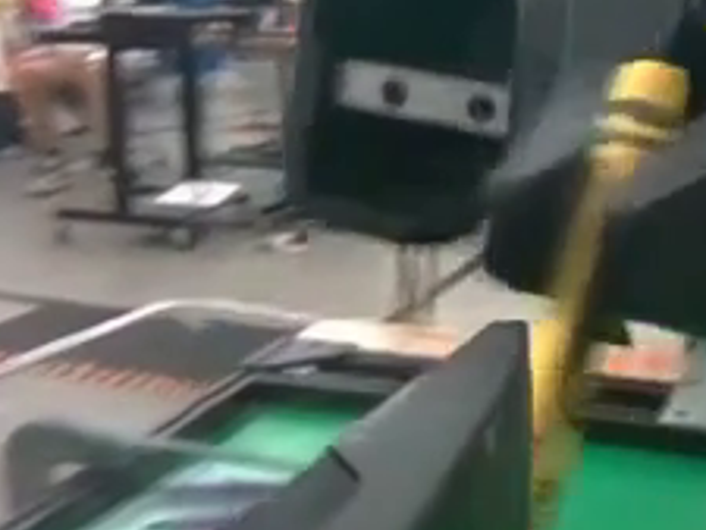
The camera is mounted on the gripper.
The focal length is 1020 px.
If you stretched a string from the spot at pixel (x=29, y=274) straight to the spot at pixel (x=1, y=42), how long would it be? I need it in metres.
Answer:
2.21 metres
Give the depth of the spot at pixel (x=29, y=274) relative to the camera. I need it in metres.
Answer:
4.25 metres
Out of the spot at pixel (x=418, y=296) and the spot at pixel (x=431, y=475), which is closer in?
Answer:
the spot at pixel (x=431, y=475)
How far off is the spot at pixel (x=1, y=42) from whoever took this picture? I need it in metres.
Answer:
5.97 metres
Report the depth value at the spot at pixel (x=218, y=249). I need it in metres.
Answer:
4.47 metres
